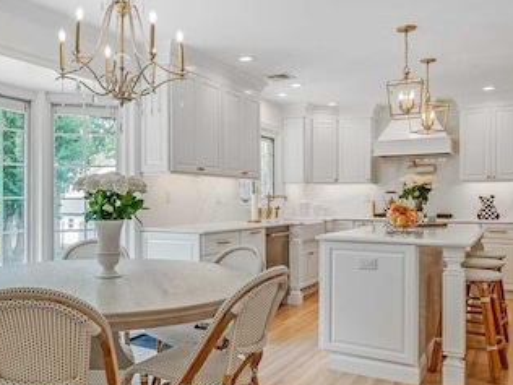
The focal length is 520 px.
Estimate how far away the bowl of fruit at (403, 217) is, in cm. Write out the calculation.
Opposite edges: (386, 215), (419, 215)
Actual span ≈ 25.1 cm
Apparent span = 419 - 386 = 33 px
Distance from the camera = focal length × actual span / apparent span = 520 × 25.1 / 33 = 395.5 cm
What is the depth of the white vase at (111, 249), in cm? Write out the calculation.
Opposite edges: (109, 219), (109, 279)
Actual span ≈ 27.6 cm
Apparent span = 279 - 219 = 60 px
Distance from the camera = focal length × actual span / apparent span = 520 × 27.6 / 60 = 239.2 cm
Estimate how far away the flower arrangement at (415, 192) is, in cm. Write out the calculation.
Opposite edges: (400, 189), (433, 189)
Actual span ≈ 26.3 cm
Apparent span = 433 - 400 = 33 px
Distance from the camera = focal length × actual span / apparent span = 520 × 26.3 / 33 = 414.4 cm
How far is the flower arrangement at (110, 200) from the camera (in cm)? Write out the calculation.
Opposite edges: (73, 188), (147, 188)
Actual span ≈ 33.6 cm
Apparent span = 147 - 73 = 74 px
Distance from the camera = focal length × actual span / apparent span = 520 × 33.6 / 74 = 236.1 cm
